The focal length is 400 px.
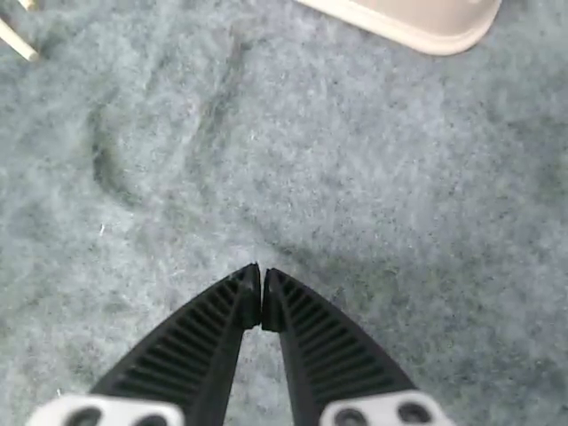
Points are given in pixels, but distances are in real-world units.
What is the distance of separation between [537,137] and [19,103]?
19.2 cm

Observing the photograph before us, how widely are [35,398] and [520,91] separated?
20.4cm

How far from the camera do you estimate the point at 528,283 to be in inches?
5.39

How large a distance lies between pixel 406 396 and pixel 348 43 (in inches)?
4.74

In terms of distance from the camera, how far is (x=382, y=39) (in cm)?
14.8

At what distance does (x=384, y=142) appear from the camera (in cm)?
14.5

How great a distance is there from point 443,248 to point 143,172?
4.38 inches

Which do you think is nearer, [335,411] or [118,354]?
[335,411]

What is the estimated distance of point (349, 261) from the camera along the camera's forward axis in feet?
0.465

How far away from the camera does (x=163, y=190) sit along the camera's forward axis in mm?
149

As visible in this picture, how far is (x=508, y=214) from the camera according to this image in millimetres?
140

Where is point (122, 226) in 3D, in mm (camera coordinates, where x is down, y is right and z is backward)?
(7, -58, -149)

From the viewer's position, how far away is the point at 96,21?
159mm

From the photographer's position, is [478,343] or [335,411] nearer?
[335,411]

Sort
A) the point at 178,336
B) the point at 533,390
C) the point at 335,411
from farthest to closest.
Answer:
the point at 533,390 > the point at 178,336 > the point at 335,411

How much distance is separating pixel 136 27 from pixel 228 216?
0.083 meters

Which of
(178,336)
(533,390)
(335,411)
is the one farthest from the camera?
(533,390)

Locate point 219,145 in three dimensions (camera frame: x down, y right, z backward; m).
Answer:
(-0.023, -0.022, -0.150)

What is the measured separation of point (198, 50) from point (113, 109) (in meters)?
0.040

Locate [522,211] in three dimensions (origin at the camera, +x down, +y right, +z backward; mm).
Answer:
(1, 84, -139)

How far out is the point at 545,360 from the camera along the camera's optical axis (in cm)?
13.3

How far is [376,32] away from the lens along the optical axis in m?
0.146
